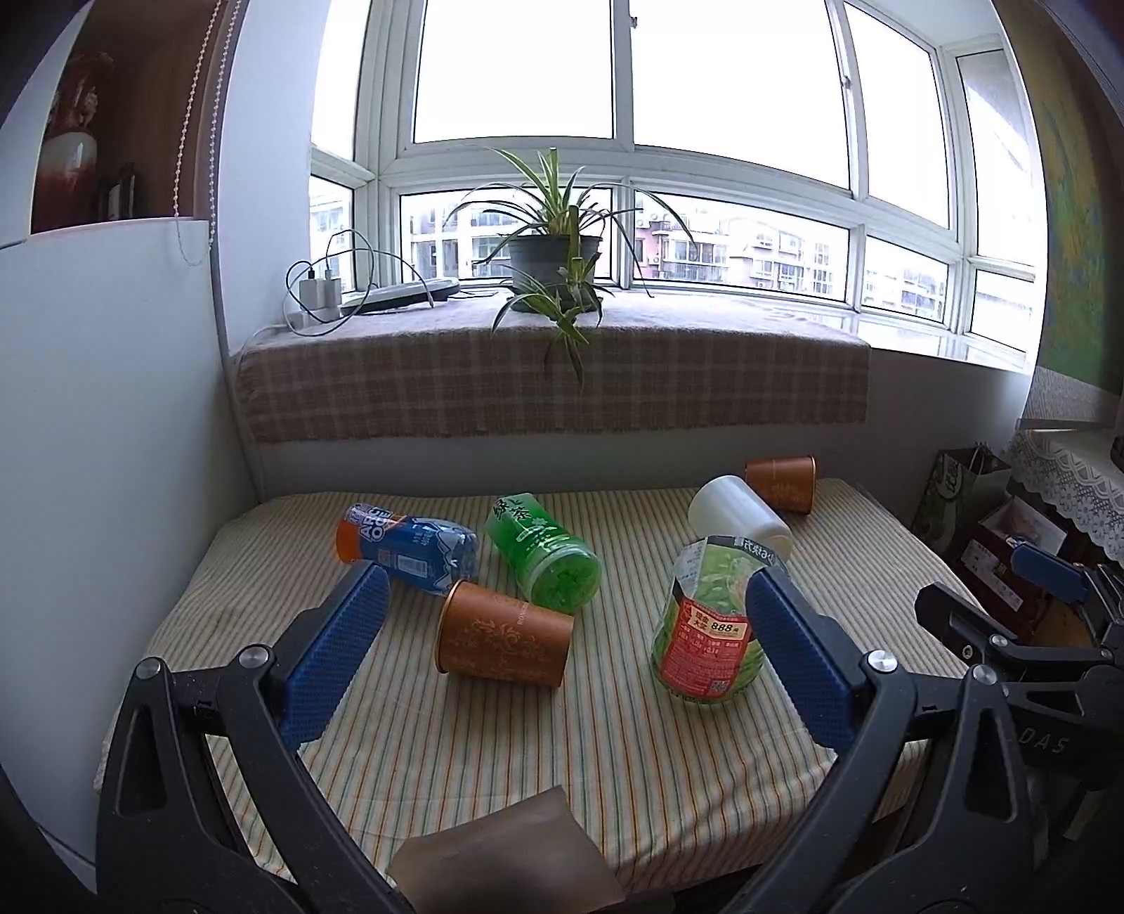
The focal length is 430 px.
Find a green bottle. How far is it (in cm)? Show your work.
Location: (556, 569)
Endpoints: (515, 577), (564, 528)
Size in the image = √((564 − 515)² + (577 − 528)²) = 69 px
True size ≈ 5.6 cm
Depth = focal length × true size / size in the image = 430 × 5.6 / 69 = 34.9 cm
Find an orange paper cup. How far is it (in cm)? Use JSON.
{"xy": [493, 636], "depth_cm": 25.5}
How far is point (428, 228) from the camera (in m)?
1.134
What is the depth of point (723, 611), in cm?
22.0
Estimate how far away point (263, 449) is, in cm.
51.8
